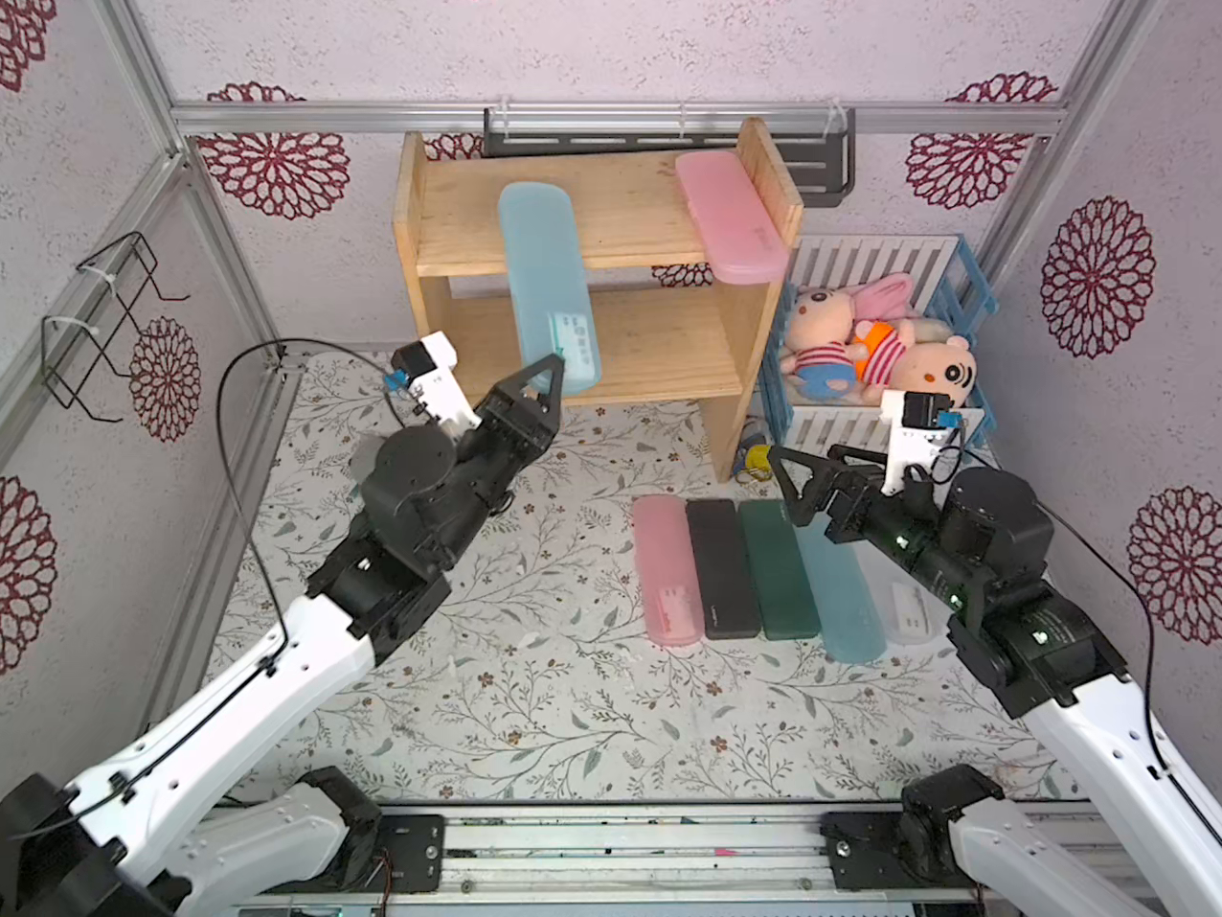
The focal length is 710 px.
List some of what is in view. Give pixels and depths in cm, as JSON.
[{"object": "dark grey pencil case", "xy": [730, 600], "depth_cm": 93.2}, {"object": "pink rabbit plush doll", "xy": [823, 323], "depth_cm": 107.0}]
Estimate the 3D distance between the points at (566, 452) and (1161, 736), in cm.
76.5
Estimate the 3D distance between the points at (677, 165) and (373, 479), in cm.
52.6
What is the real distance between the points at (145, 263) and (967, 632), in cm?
94.6
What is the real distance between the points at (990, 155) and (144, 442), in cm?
123.8
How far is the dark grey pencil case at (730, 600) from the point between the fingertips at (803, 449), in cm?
30.7
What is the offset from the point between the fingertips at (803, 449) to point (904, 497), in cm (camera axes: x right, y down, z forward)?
5.5, 3.6, -9.8
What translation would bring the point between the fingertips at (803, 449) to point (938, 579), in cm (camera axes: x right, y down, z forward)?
6.3, 9.6, -13.8
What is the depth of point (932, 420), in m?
0.590
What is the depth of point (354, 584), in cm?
52.0
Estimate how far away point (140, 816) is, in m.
0.403
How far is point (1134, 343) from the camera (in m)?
0.889
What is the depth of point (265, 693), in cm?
45.9
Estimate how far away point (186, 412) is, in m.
1.026
